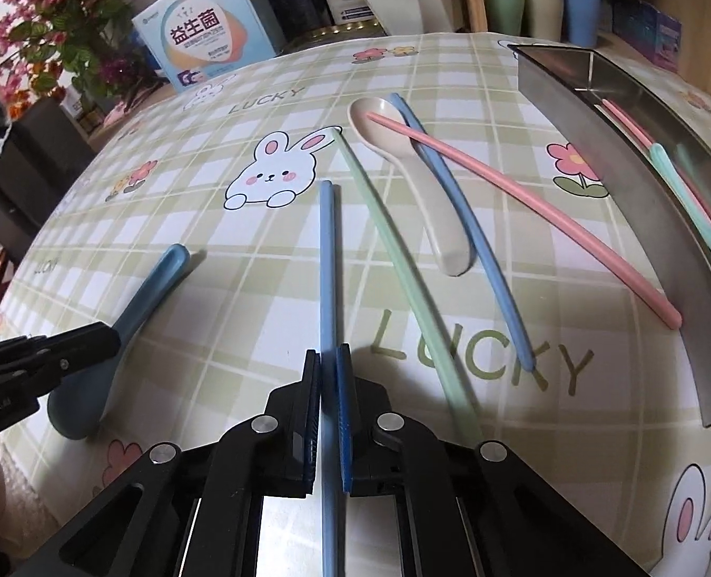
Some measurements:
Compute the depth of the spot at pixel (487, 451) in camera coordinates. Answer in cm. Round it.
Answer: The camera is 7 centimetres from the spot at pixel (487, 451).
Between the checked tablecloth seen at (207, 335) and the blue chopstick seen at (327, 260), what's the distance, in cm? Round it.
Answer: Approximately 7 centimetres.
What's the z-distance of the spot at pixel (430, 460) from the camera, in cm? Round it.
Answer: Its depth is about 7 centimetres.
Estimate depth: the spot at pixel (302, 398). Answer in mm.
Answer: 89 millimetres or so.
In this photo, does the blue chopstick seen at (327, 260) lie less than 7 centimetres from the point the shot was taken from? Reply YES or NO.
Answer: NO
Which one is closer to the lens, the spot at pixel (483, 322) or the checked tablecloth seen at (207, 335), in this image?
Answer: Should be the spot at pixel (483, 322).
